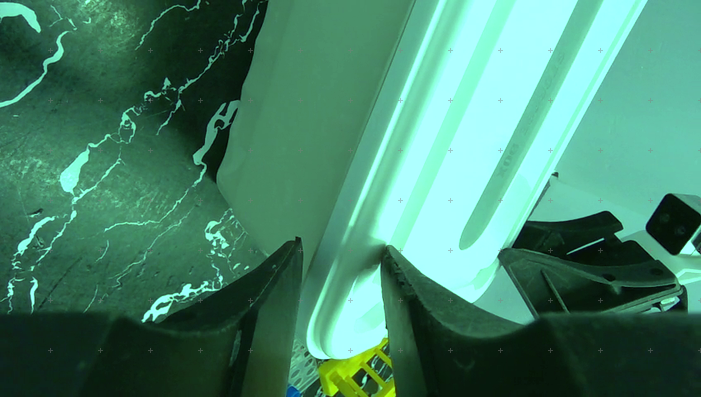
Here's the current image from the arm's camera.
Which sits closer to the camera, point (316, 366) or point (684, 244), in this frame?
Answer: point (684, 244)
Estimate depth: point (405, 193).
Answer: 138 mm
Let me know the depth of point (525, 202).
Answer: 265 mm
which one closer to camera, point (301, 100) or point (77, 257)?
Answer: point (301, 100)
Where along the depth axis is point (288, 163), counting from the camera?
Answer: 181 mm
